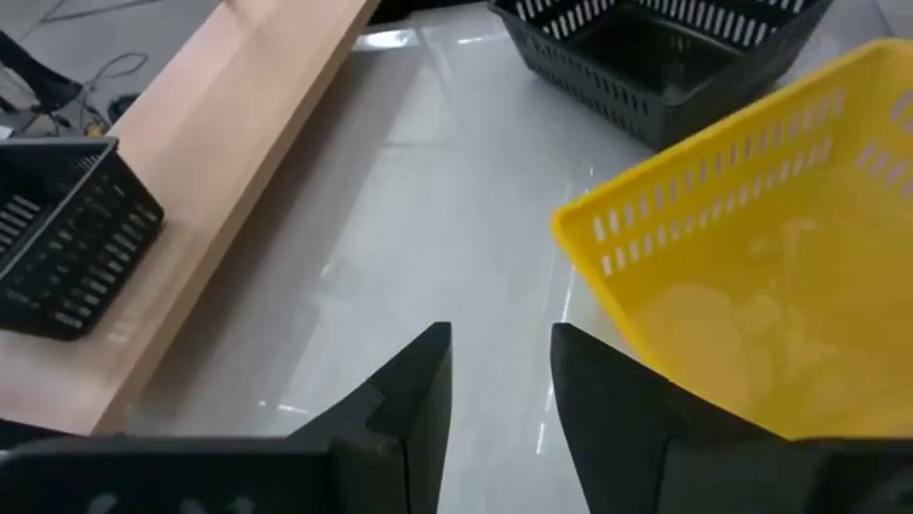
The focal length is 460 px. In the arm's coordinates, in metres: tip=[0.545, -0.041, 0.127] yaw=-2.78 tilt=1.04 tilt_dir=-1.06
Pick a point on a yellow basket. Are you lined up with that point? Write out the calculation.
Yellow basket: pixel (736, 247)
Where the gripper would land if lowered straight down: (553, 468)
Gap right in the image ≈ 0.100 m
Gap up in the image ≈ 0.089 m
Image right, in the arm's axes = (cos(yaw), sin(yaw)) = (cos(-2.78), sin(-2.78)) = (-0.935, -0.354)
Image up, in the arm's axes = (-sin(yaw), cos(yaw)) = (0.354, -0.935)
Move = gap right × image right + gap up × image up = 0.100 × (-0.935, -0.354) + 0.089 × (0.354, -0.935) = (-0.062, -0.119) m
Target = tip + move = (0.545, -0.041) + (-0.062, -0.119) = (0.483, -0.160) m
Distance to move = √((-0.062)² + (-0.119)²) = 0.134 m
Lined up (within 0.02 m)? 0.134 ≥ 0.02, so no
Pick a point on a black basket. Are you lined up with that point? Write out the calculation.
Black basket: pixel (80, 213)
Where the gripper would land if lowered straight down: (553, 468)
Gap right in the image ≈ -0.224 m
Gap up in the image ≈ 0.118 m
Image right, in the arm's axes = (cos(yaw), sin(yaw)) = (cos(-2.78), sin(-2.78)) = (-0.935, -0.354)
Image up, in the arm's axes = (-sin(yaw), cos(yaw)) = (0.354, -0.935)
Move = gap right × image right + gap up × image up = -0.224 × (-0.935, -0.354) + 0.118 × (0.354, -0.935) = (0.251, -0.031) m
Target = tip + move = (0.545, -0.041) + (0.251, -0.031) = (0.796, -0.072) m
Distance to move = √(0.251² + (-0.031)²) = 0.253 m
Lined up (within 0.02 m)? 0.253 ≥ 0.02, so no
